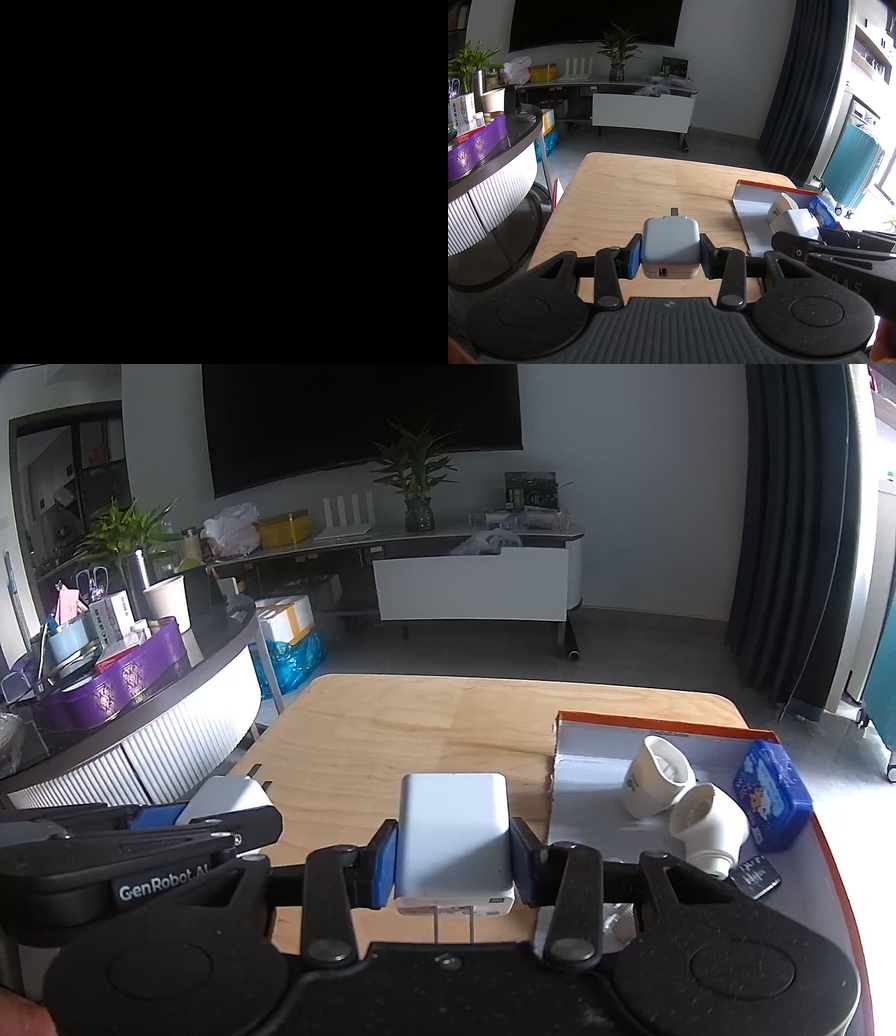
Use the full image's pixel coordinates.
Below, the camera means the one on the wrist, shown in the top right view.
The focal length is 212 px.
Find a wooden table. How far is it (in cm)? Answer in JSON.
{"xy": [643, 190], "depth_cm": 36.2}
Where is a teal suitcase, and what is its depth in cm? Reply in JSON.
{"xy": [851, 165], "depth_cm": 93.5}
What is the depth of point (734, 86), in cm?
126.9
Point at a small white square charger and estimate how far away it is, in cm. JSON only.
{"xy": [670, 242], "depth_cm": 12.9}
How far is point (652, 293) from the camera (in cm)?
21.3
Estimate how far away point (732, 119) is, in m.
1.434
